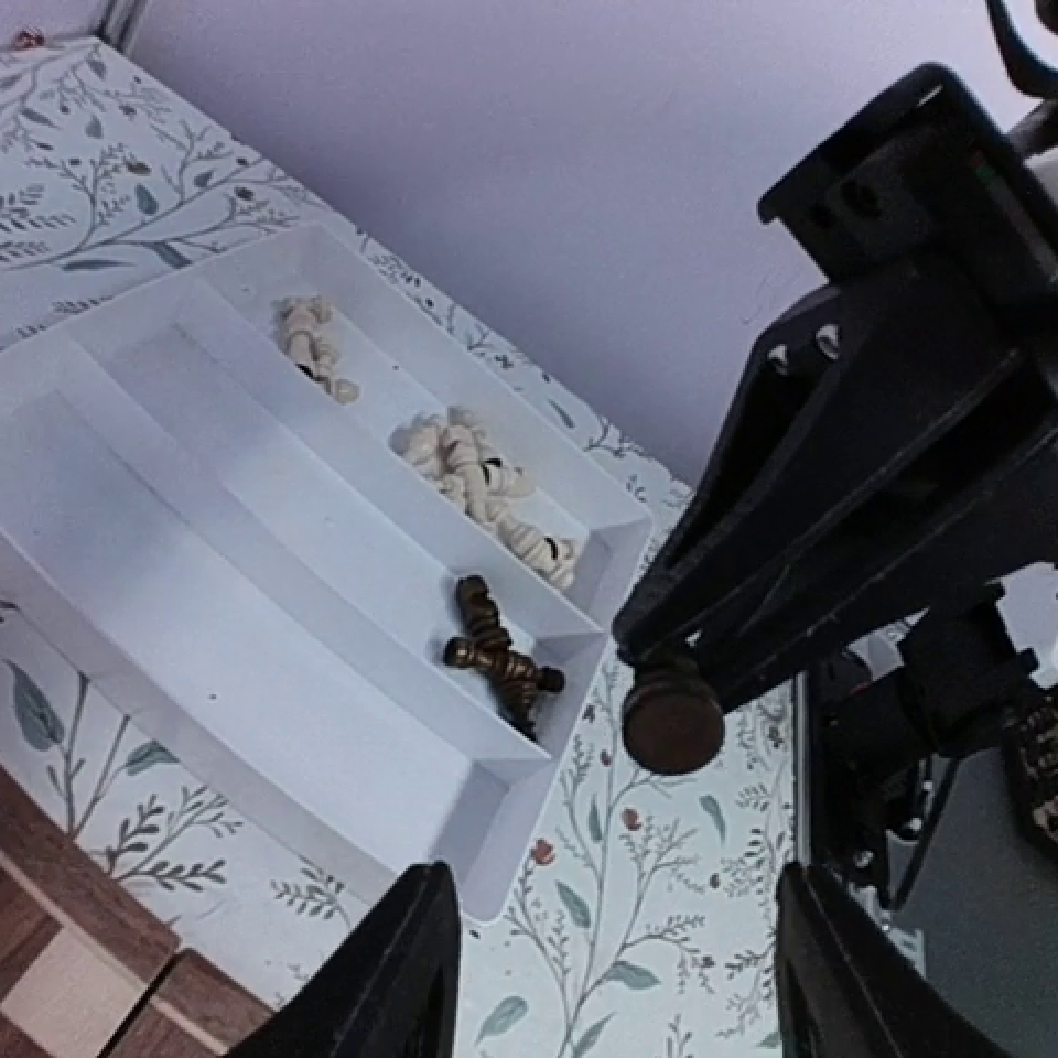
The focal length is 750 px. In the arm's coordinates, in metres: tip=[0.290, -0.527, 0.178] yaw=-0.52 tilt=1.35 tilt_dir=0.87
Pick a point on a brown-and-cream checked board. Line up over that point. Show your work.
Brown-and-cream checked board: pixel (40, 964)
Going straight down, the gripper lands at: (278, 1006)
Error right in the image ≈ -0.073 m
Error up in the image ≈ -0.015 m, ignoring height (the point only appears above the landing spot because of the viewpoint)
Image right, in the arm's axes = (cos(yaw), sin(yaw)) = (cos(-0.52), sin(-0.52)) = (0.868, -0.497)
Image up, in the arm's axes = (-sin(yaw), cos(yaw)) = (0.497, 0.868)
Move = error right × image right + error up × image up = -0.073 × (0.868, -0.497) + (-0.015) × (0.497, 0.868) = (-0.071, 0.023) m
New position = tip + move = (0.290, -0.527) + (-0.071, 0.023) = (0.219, -0.504) m
Distance to move = √((-0.071)² + 0.023²) = 0.075 m
Lined up already (within 0.02 m)? 0.075 ≥ 0.02, so no
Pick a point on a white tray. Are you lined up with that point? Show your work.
White tray: pixel (208, 530)
Going straight down, the gripper lands at: (278, 1006)
Error right in the image ≈ -0.078 m
Error up in the image ≈ 0.157 m
Image right, in the arm's axes = (cos(yaw), sin(yaw)) = (cos(-0.52), sin(-0.52)) = (0.868, -0.497)
Image up, in the arm's axes = (-sin(yaw), cos(yaw)) = (0.497, 0.868)
Move = error right × image right + error up × image up = -0.078 × (0.868, -0.497) + 0.157 × (0.497, 0.868) = (0.010, 0.175) m
New position = tip + move = (0.290, -0.527) + (0.010, 0.175) = (0.300, -0.352) m
Distance to move = √(0.010² + 0.175²) = 0.175 m
Lined up (within 0.02 m)? 0.175 ≥ 0.02, so no
